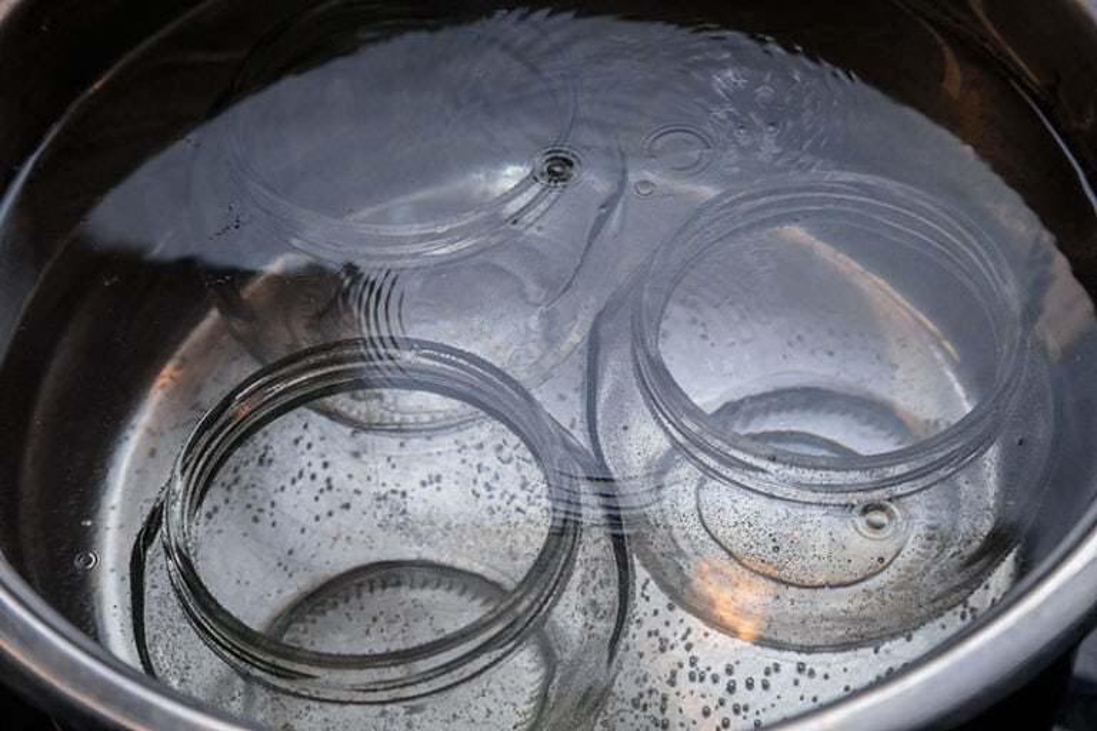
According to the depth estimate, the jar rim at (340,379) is 0.40 meters from the camera.
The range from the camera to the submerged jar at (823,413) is 0.41 meters.
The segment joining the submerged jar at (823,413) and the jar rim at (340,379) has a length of 0.10 meters.
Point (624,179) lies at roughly 0.42 meters from the camera.
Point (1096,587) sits 0.31 meters from the camera.
